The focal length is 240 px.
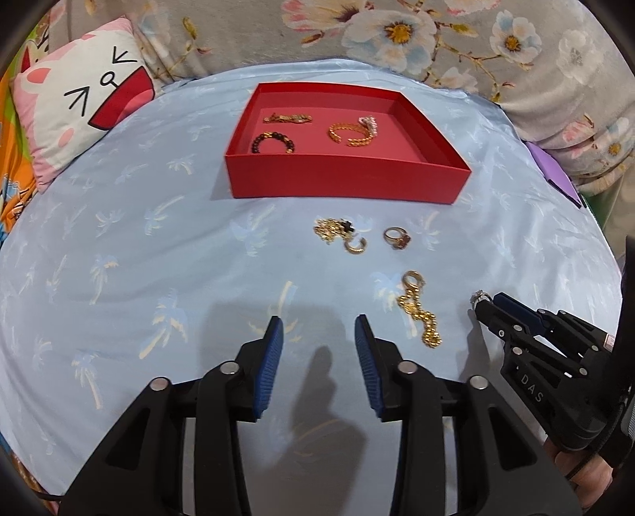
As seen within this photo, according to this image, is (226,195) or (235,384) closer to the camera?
(235,384)

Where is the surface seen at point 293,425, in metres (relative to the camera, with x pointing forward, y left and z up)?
(0.123, 0.014, -0.102)

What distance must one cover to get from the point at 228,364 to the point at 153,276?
14.0cm

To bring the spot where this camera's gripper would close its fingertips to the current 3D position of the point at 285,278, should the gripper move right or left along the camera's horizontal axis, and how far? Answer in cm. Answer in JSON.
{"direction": "left", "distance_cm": 2.3}

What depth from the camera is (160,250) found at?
18.3 cm

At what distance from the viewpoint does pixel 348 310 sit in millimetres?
170

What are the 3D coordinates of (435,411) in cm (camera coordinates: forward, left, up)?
(5.4, -3.4, -4.5)

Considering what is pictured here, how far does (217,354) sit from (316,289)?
84 millimetres

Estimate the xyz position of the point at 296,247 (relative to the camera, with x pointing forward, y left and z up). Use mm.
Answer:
(198, 17, 9)

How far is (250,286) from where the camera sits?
0.571 ft

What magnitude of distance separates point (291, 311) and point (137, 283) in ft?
0.437

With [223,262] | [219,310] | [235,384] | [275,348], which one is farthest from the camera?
[223,262]

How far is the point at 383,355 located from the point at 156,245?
20.2 cm

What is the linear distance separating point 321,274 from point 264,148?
0.185 metres

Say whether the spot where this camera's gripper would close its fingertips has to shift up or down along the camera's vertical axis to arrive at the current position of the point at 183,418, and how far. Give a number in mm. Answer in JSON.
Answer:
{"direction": "down", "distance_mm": 23}

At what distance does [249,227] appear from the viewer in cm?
20.4

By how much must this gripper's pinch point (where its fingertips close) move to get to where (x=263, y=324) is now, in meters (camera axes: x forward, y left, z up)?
(0.028, 0.036, -0.011)

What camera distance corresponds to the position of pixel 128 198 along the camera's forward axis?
0.716ft

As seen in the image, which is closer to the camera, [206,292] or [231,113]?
[206,292]

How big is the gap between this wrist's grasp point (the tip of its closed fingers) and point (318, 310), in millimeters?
38

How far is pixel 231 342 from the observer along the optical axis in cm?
15.0

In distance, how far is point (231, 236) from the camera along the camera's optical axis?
0.648 ft

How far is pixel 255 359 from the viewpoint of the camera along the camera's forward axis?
0.279 feet

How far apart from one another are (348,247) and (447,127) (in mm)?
357

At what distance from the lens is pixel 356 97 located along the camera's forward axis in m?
0.348

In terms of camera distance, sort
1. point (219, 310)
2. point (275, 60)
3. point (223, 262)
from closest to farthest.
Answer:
point (219, 310) < point (223, 262) < point (275, 60)

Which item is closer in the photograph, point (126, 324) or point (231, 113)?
point (126, 324)
